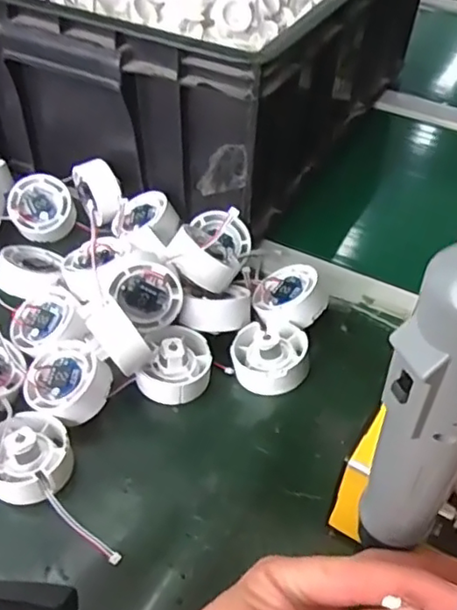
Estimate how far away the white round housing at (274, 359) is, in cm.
43.8
